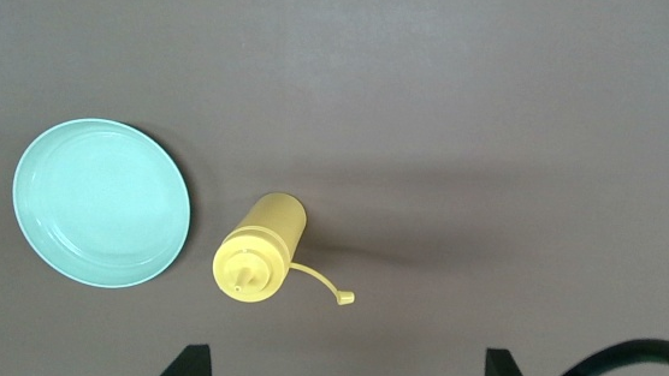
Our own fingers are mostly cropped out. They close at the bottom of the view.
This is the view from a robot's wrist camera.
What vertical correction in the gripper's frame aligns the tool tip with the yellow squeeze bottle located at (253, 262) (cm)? 2.8 centimeters down
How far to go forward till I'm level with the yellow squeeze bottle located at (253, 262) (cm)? 22.5 centimeters
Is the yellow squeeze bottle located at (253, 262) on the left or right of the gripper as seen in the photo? Left
